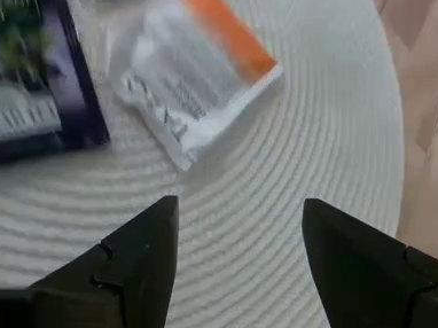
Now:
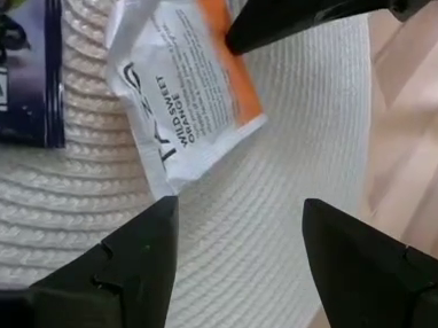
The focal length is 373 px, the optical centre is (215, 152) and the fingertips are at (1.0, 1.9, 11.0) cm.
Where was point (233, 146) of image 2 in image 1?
[248, 103]
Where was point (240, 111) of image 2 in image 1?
[248, 72]
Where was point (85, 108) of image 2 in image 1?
[119, 111]
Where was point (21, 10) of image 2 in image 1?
[51, 50]
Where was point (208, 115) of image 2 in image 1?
[212, 88]
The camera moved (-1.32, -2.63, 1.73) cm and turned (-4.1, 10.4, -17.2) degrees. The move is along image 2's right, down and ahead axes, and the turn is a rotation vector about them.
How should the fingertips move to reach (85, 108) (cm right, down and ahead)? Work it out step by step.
Same point in image 1: (119, 111)
Lens distortion: small
Corrected for the turn = (119, 111) rotated by (4.1, -10.4, 17.2) degrees = (64, 41)
Shift in y = 41 − 108 = -67 px
Pixels from centre = 41 − 152 = -111 px
Depth = (focal length × move down − pixels from centre × move ahead) / shift = (373 × (-2.63) − (-111) × 1.73) / (-67) = (-980.99 − (-192.03)) / (-67) = -788.96 / (-67) = 11.8 cm
Right of the camera = (x − centre x) × depth / focal length = (85 − 215) × 11.8 / 373 = -4.1 cm
Down from the camera = (y − centre y) × depth / focal length = (108 − 152) × 11.8 / 373 = -1.4 cm
Offset = (right, down, depth) − fingertips = (-4.1, -1.4, 11.8) − (1.0, 1.9, 11.0) = (-5.1, -3.3, 0.8) cm
Is that point where the fingertips would close? no
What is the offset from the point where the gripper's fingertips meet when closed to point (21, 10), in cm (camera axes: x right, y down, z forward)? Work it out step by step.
Same point in image 1: (51, 50)
Lens distortion: small
Corrected for the turn = (51, 50) rotated by (4.1, -10.4, 17.2) degrees = (6, -52)
Shift in y = -52 − 10 = -62 px
Pixels from centre = -52 − 152 = -204 px
Depth = (focal length × move down − pixels from centre × move ahead) / shift = (373 × (-2.63) − (-204) × 1.73) / (-62) = (-980.99 − (-352.92)) / (-62) = -628.07 / (-62) = 10.1 cm
Right of the camera = (x − centre x) × depth / focal length = (21 − 215) × 10.1 / 373 = -5.3 cm
Down from the camera = (y − centre y) × depth / focal length = (10 − 152) × 10.1 / 373 = -3.8 cm
Offset = (right, down, depth) − fingertips = (-5.3, -3.8, 10.1) − (1.0, 1.9, 11.0) = (-6.3, -5.7, -0.9) cm
Is that point where the fingertips would close? no
